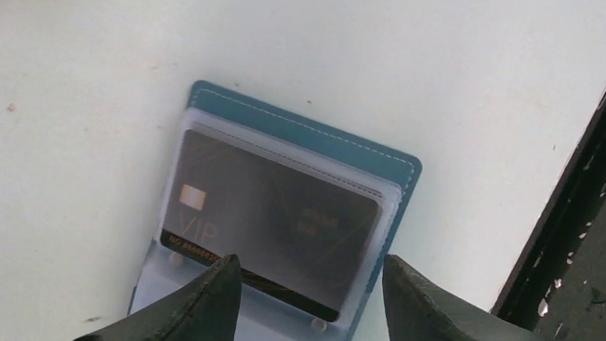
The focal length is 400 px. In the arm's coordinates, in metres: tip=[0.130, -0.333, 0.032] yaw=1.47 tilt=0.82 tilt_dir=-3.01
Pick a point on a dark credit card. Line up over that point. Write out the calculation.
Dark credit card: at (254, 209)
Where the gripper would land: (316, 258)
Error right in the image ~ -0.026 m
Error up in the image ~ 0.019 m
Image right, in the arm's axes = (cos(yaw), sin(yaw)) = (cos(1.47), sin(1.47)) = (0.101, 0.995)
Image up, in the arm's axes = (-sin(yaw), cos(yaw)) = (-0.995, 0.101)
Move = error right * image right + error up * image up = -0.026 * (0.101, 0.995) + 0.019 * (-0.995, 0.101) = (-0.022, -0.024) m
New position = tip + move = (0.130, -0.333) + (-0.022, -0.024) = (0.108, -0.357) m
Distance to move = sqrt((-0.022)**2 + (-0.024)**2) = 0.033 m
Lined up already (within 0.02 m)? 0.033 >= 0.02, so no
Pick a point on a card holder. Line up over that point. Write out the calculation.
Card holder: at (287, 193)
Where the gripper would land: (316, 258)
Error right in the image ~ -0.012 m
Error up in the image ~ 0.026 m
Image right, in the arm's axes = (cos(yaw), sin(yaw)) = (cos(1.47), sin(1.47)) = (0.101, 0.995)
Image up, in the arm's axes = (-sin(yaw), cos(yaw)) = (-0.995, 0.101)
Move = error right * image right + error up * image up = -0.012 * (0.101, 0.995) + 0.026 * (-0.995, 0.101) = (-0.027, -0.009) m
New position = tip + move = (0.130, -0.333) + (-0.027, -0.009) = (0.103, -0.342) m
Distance to move = sqrt((-0.027)**2 + (-0.009)**2) = 0.028 m
Lined up already (within 0.02 m)? 0.028 >= 0.02, so no
